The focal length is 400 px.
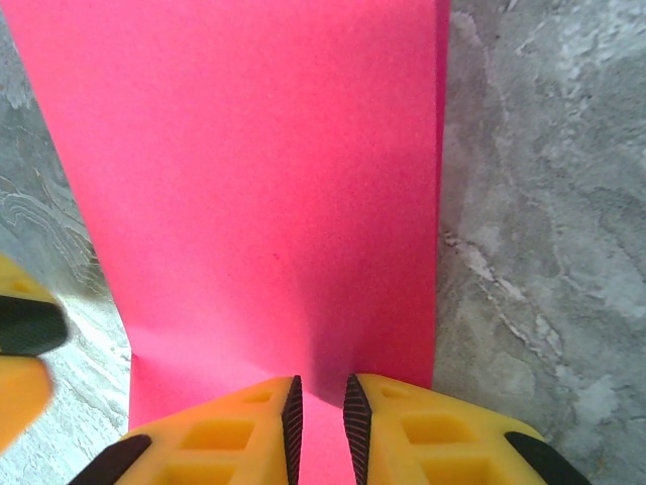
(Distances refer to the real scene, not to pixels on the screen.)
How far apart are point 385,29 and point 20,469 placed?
0.879 feet

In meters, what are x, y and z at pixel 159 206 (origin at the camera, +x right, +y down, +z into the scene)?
(-0.045, -0.010, 0.109)

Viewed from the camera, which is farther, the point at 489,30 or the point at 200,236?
the point at 200,236

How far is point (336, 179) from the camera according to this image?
0.267 feet

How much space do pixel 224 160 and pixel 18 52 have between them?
0.290 feet

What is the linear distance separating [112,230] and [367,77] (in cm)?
9.3

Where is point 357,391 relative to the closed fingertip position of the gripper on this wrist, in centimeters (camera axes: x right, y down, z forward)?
(0.6, -0.4, -1.0)

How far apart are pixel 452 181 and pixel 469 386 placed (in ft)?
0.14

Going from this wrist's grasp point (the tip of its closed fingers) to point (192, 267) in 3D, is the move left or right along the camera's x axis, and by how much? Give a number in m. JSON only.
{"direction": "left", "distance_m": 0.037}

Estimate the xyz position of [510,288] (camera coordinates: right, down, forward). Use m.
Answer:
(0.034, 0.008, 0.072)

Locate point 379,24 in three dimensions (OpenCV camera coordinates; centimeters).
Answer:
(1.0, -3.9, 7.0)

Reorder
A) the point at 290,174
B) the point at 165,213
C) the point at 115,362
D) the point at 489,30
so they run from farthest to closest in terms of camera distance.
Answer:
the point at 115,362, the point at 165,213, the point at 290,174, the point at 489,30

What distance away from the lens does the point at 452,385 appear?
81 mm

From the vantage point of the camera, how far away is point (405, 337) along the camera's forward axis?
0.273 feet

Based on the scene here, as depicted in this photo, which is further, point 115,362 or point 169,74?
point 115,362

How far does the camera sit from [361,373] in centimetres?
9.0

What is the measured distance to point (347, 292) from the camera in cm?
8.7

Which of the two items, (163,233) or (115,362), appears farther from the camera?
(115,362)

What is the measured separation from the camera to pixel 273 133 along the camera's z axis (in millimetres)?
86

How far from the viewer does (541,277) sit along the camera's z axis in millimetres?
69

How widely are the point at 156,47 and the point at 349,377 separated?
9.1cm

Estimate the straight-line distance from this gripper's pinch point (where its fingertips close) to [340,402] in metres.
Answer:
0.005

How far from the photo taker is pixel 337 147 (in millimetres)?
80

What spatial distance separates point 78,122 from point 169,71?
4.3cm

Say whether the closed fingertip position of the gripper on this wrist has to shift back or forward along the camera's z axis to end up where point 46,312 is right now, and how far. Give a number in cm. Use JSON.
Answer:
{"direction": "forward", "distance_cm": 2.3}

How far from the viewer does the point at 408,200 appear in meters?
0.08

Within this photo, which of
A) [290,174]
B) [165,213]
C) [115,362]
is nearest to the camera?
[290,174]
